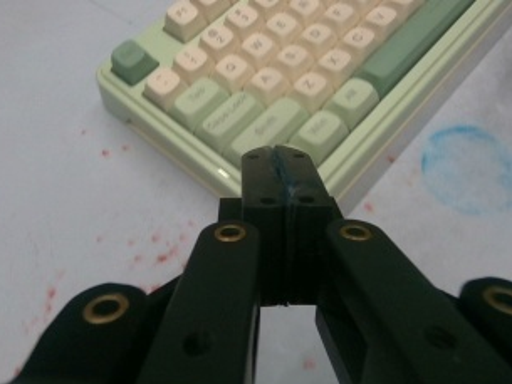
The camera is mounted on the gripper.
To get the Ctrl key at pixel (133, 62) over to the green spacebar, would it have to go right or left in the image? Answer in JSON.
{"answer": "right"}
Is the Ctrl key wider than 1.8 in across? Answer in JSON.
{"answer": false}
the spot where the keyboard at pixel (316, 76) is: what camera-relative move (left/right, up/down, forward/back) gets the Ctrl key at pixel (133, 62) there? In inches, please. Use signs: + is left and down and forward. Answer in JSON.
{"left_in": -4, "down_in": 0, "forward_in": 0}
